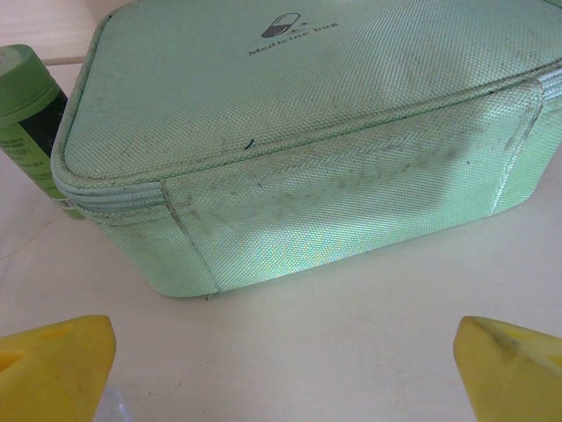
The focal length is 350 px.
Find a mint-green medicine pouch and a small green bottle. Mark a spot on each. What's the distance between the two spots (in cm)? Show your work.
Mint-green medicine pouch: pixel (307, 132), depth ~ 13.9 cm
Small green bottle: pixel (26, 114), depth ~ 19.2 cm
Difference in the image plane ~ 15.5 cm
Depth difference = 19.2 - 13.9 = 5.3 cm
Distance = sqrt(difference in the image plane**2 + depth difference**2) = sqrt(15.5**2 + 5.3**2) = 16.4 cm
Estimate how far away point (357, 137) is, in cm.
14.0
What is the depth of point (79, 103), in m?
0.182
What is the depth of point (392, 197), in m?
0.164
